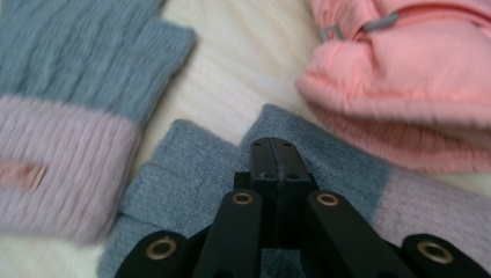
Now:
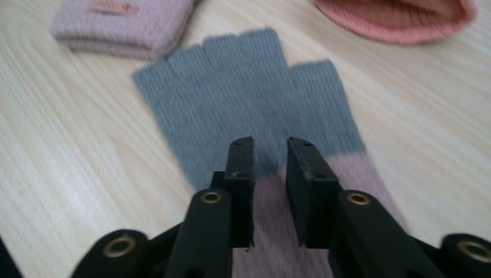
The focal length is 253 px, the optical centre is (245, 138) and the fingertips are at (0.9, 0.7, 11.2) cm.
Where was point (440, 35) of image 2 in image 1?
[486, 166]
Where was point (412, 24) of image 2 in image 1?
[447, 148]
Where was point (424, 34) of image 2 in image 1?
[463, 162]
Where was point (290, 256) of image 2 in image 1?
out of view
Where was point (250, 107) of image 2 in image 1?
out of view
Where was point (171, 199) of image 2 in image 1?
out of view
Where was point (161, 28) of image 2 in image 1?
[84, 207]
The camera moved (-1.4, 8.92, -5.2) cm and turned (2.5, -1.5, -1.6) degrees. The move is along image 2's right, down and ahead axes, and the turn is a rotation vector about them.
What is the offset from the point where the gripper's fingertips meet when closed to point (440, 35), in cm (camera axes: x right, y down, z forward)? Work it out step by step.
Match in image 1: (486, 166)
Lens distortion: small
Corrected for the turn = (486, 166) rotated by (-2.5, 1.5, 1.6) degrees = (500, 185)
Parallax in y = 185 - 35 = 150 px
Pixels from centre = 185 - 138 = 47 px
Depth = (focal length * move down - pixels from centre * move ahead) / parallax = (253 * 8.92 - 47 * (-5.2)) / 150 = (2256.76 - (-244.4)) / 150 = 2501.16 / 150 = 16.7 cm
Right of the camera ≈ 13.1 cm
Down from the camera ≈ -6.9 cm
Offset = (right, down, depth) - fingertips = (13.1, -6.9, 16.7) - (0.9, 0.7, 11.2) = (12.2, -7.6, 5.5) cm
Between the fingers? no
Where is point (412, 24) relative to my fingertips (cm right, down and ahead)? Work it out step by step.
Match in image 1: (447, 148)
Lens distortion: small
Corrected for the turn = (447, 148) rotated by (-2.5, 1.5, 1.6) degrees = (458, 165)
Parallax in y = 165 - 24 = 141 px
Pixels from centre = 165 - 138 = 27 px
Depth = (focal length * move down - pixels from centre * move ahead) / parallax = (253 * 8.92 - 27 * (-5.2)) / 141 = (2256.76 - (-140.4)) / 141 = 2397.16 / 141 = 17.0 cm
Right of the camera ≈ 11.4 cm
Down from the camera ≈ -7.8 cm
Offset = (right, down, depth) - fingertips = (11.4, -7.8, 17.0) - (0.9, 0.7, 11.2) = (10.5, -8.5, 5.8) cm
Between the fingers? no
